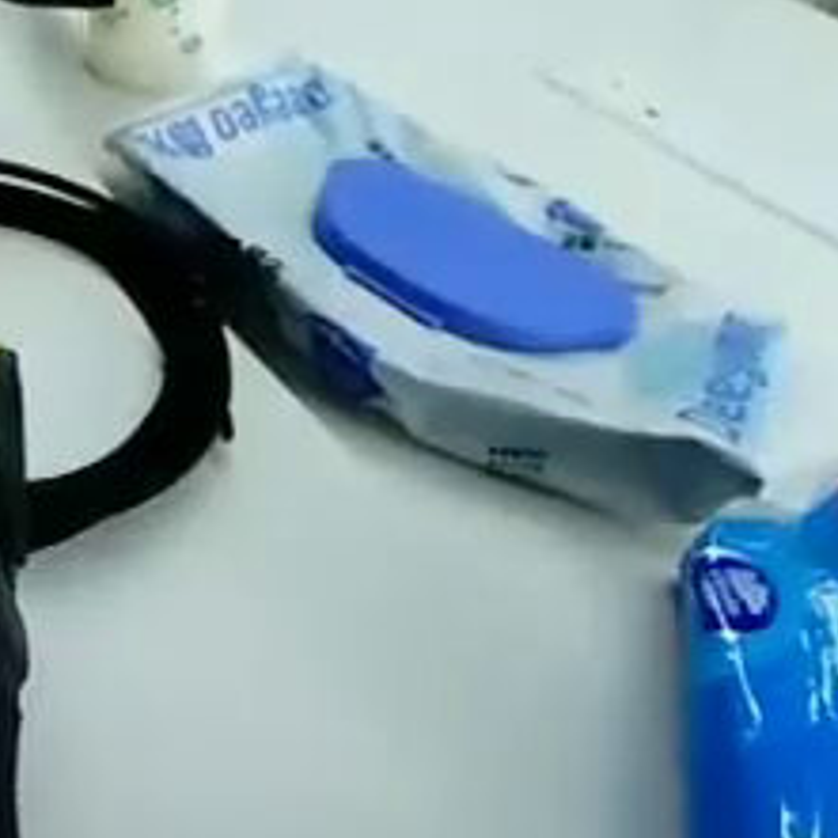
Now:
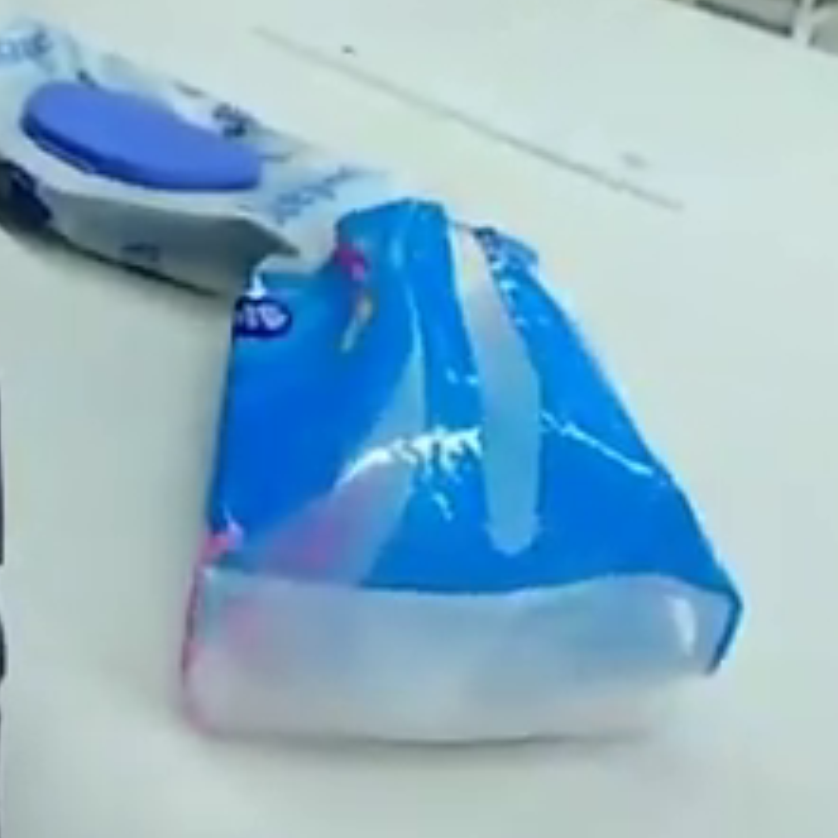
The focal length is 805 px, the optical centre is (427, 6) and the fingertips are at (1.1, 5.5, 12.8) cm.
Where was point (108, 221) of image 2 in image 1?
[473, 412]
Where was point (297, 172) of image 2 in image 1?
[678, 320]
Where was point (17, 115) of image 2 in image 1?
[306, 219]
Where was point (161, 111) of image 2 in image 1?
[488, 212]
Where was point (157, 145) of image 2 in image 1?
[513, 286]
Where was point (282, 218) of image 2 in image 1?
[732, 427]
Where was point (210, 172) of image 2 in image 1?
[585, 328]
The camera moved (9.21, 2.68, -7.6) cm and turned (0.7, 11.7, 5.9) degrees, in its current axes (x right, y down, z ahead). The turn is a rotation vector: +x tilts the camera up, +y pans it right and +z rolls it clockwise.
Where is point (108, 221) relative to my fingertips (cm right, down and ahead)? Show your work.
In image 1: (473, 412)
Lens distortion: too large to triangulate
Depth by eye ~ 24.7 cm
Right of the camera ~ -10.7 cm
Down from the camera ~ 7.2 cm
Offset = (right, down, depth) - fingertips = (-10.7, 7.2, 24.7) - (1.1, 5.5, 12.8) = (-11.8, 1.7, 11.9) cm
Would closing now pinch that exact spot? no
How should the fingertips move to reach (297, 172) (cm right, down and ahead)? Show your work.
In image 1: (678, 320)
Lens distortion: too large to triangulate
Depth by eye ~ 31.5 cm
Right of the camera ~ -5.2 cm
Down from the camera ~ 6.7 cm
Offset = (right, down, depth) - fingertips = (-5.2, 6.7, 31.5) - (1.1, 5.5, 12.8) = (-6.3, 1.2, 18.7) cm
Would closing now pinch that exact spot? no
